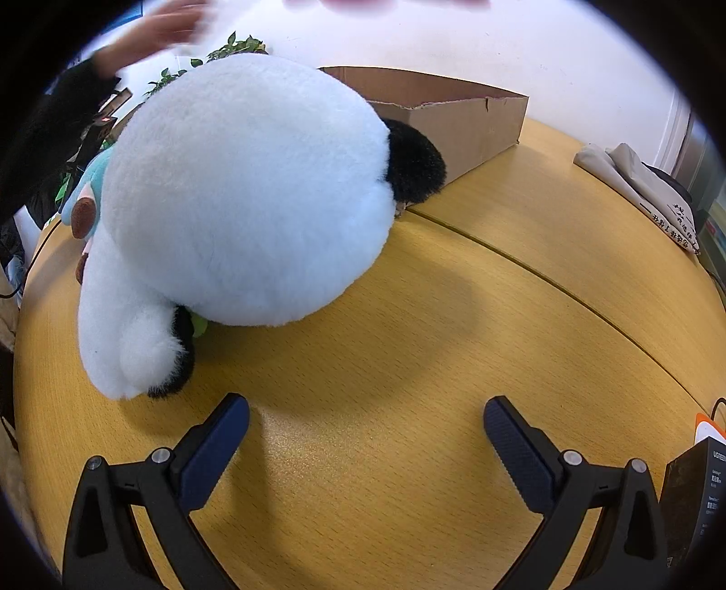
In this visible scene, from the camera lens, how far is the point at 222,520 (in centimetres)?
8.1

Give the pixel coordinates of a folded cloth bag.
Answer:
(644,190)

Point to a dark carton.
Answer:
[694, 499]

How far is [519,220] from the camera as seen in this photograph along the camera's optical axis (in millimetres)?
200

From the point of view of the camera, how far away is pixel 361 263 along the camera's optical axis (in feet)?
0.314

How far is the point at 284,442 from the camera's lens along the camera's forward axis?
0.104m

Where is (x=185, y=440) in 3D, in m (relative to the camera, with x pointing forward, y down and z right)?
(0.070, 0.041, -0.058)

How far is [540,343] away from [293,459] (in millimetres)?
135

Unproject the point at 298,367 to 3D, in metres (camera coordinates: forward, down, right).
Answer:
(0.125, 0.025, -0.031)

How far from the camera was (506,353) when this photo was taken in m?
0.128

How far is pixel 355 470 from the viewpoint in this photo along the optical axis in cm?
9.8

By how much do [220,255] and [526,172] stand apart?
349mm

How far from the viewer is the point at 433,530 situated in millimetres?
81

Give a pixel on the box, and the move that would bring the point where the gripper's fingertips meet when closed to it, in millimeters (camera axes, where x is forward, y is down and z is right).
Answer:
(467, 122), offset (55, -198, 86)

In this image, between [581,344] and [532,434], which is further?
[581,344]

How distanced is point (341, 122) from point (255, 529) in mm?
150

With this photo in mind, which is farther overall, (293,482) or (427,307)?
(427,307)

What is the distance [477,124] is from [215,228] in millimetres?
249

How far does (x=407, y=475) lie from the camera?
96 mm

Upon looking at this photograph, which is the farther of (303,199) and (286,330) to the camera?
(286,330)
